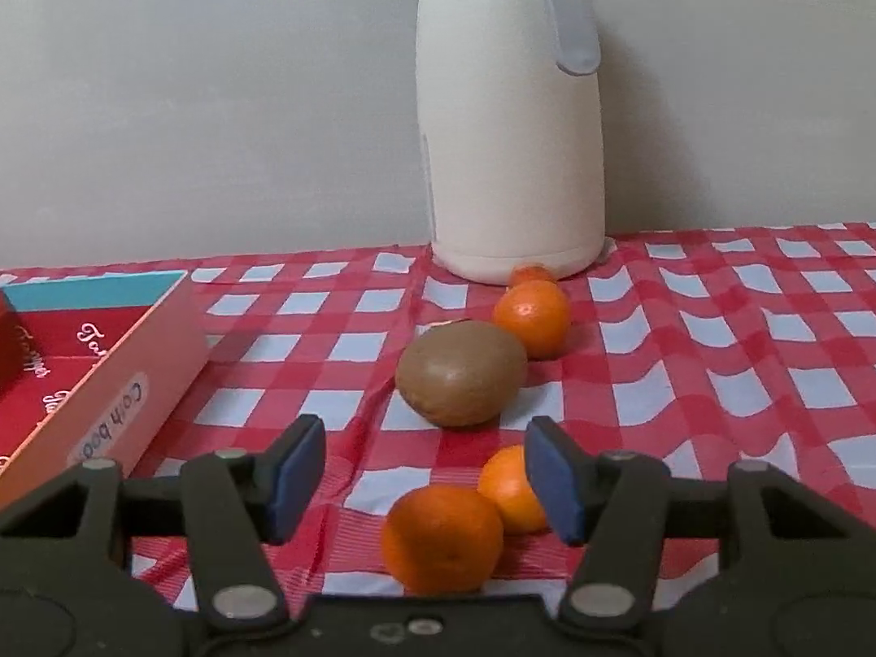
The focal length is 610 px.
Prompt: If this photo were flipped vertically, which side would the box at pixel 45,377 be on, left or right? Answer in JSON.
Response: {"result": "left"}

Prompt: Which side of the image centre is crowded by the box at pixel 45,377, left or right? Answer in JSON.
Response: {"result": "left"}

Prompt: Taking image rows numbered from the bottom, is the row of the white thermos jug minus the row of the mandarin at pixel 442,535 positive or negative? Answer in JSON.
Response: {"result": "positive"}

